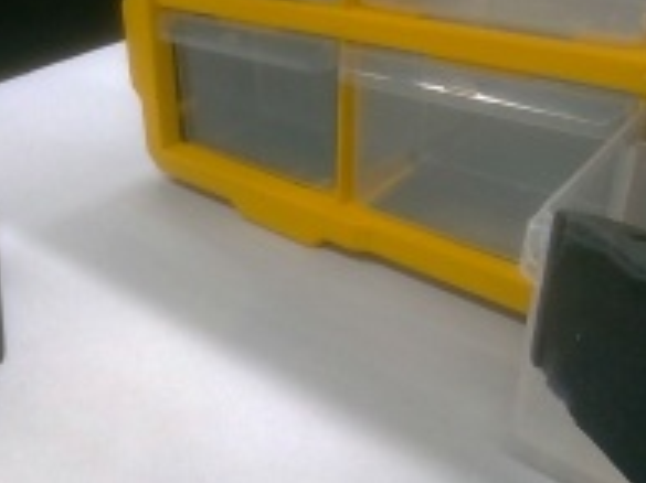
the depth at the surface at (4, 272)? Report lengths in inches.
13.6 in
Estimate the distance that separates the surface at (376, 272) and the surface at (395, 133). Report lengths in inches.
2.7 in
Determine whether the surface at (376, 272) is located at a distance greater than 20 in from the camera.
no
